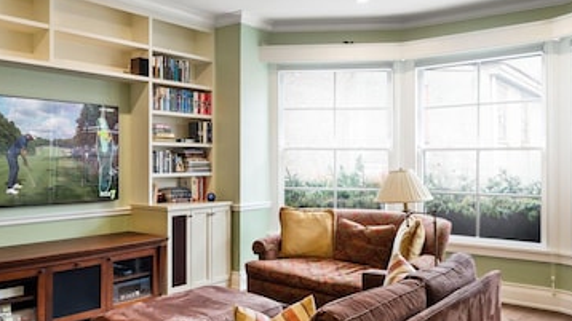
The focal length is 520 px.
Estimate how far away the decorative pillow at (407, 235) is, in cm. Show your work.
Endpoints: (418, 216), (406, 260)
True size ≈ 34.0 cm
Apparent size = √((418 - 406)² + (260 - 216)²) = 46 px
Distance = focal length × true size / apparent size = 520 × 34.0 / 46 = 384.3 cm
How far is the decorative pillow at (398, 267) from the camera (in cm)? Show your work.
Endpoints: (383, 284), (414, 266)
True size ≈ 18.0 cm
Apparent size = √((414 - 383)² + (284 - 266)²) = 36 px
Distance = focal length × true size / apparent size = 520 × 18.0 / 36 = 260.0 cm
